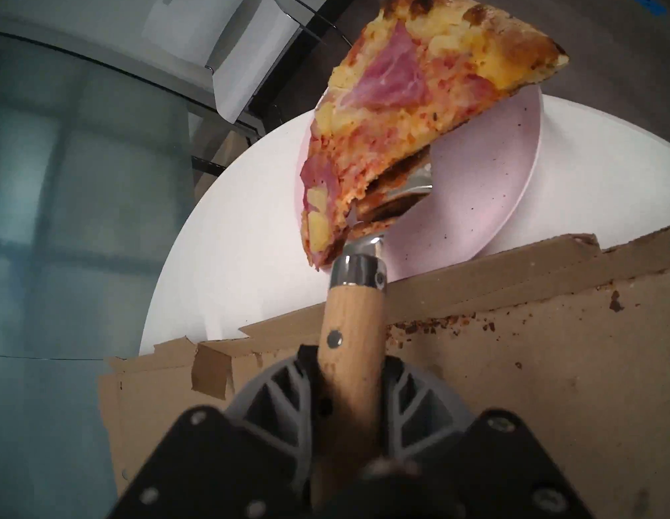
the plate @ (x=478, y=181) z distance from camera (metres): 0.174
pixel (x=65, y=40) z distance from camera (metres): 1.113
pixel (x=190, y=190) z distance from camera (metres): 1.262
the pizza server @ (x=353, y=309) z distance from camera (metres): 0.111
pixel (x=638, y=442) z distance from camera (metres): 0.103
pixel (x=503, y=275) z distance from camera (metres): 0.136
